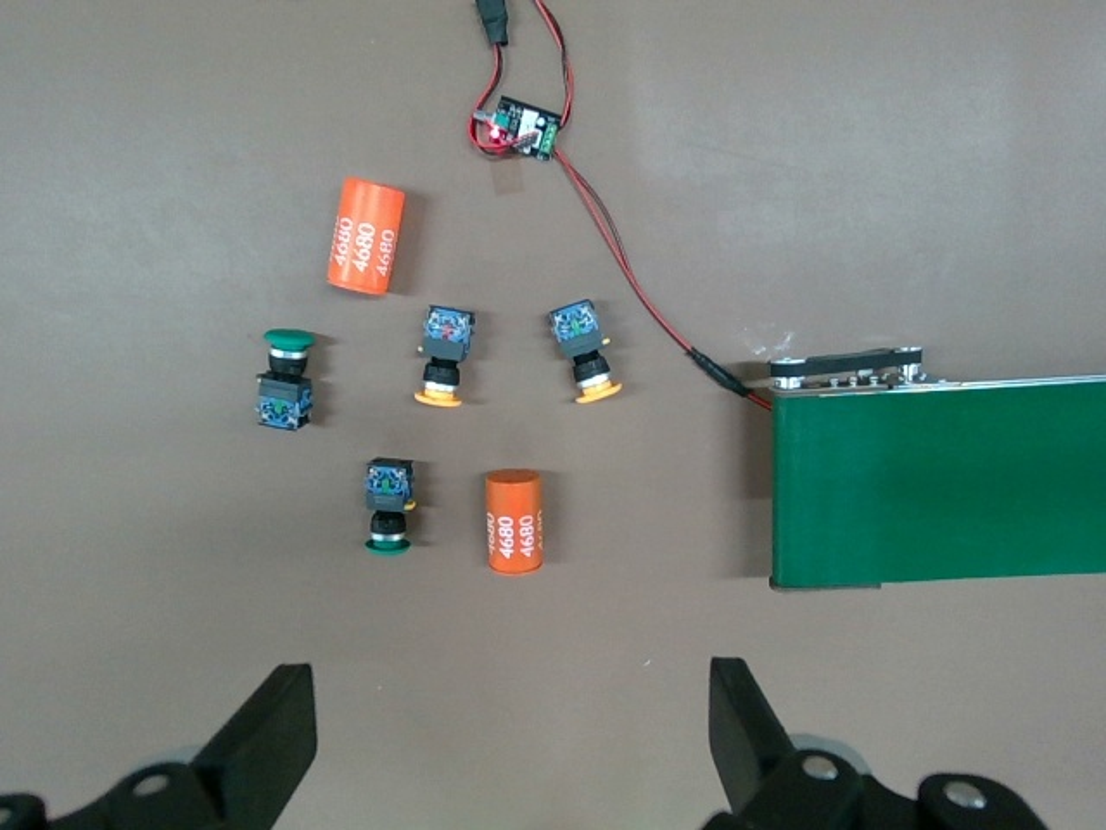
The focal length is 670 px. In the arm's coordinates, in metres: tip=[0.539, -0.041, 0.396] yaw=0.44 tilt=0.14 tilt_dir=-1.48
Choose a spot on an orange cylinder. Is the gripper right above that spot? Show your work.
Orange cylinder: pixel (370, 208)
Spot straight below the gripper: (569, 391)
Gap right in the picture ≈ -0.142 m
Gap up in the picture ≈ 0.146 m
Picture right, in the arm's axes = (cos(yaw), sin(yaw)) = (cos(0.44), sin(0.44)) = (0.905, 0.426)
Picture up, in the arm's axes = (-sin(yaw), cos(yaw)) = (-0.426, 0.905)
Move = gap right × picture right + gap up × picture up = -0.142 × (0.905, 0.426) + 0.146 × (-0.426, 0.905) = (-0.191, 0.072) m
Goal = tip + move = (0.539, -0.041) + (-0.191, 0.072) = (0.348, 0.031) m
Distance to move = √((-0.191)² + 0.072²) = 0.204 m
Lined up (within 0.02 m)? 0.204 ≥ 0.02, so no
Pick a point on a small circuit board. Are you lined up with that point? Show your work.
Small circuit board: pixel (527, 125)
Spot straight below the gripper: (569, 391)
Gap right in the picture ≈ -0.026 m
Gap up in the picture ≈ 0.207 m
Picture right, in the arm's axes = (cos(yaw), sin(yaw)) = (cos(0.44), sin(0.44)) = (0.905, 0.426)
Picture up, in the arm's axes = (-sin(yaw), cos(yaw)) = (-0.426, 0.905)
Move = gap right × picture right + gap up × picture up = -0.026 × (0.905, 0.426) + 0.207 × (-0.426, 0.905) = (-0.112, 0.176) m
Goal = tip + move = (0.539, -0.041) + (-0.112, 0.176) = (0.427, 0.135) m
Distance to move = √((-0.112)² + 0.176²) = 0.209 m
Lined up (within 0.02 m)? 0.209 ≥ 0.02, so no
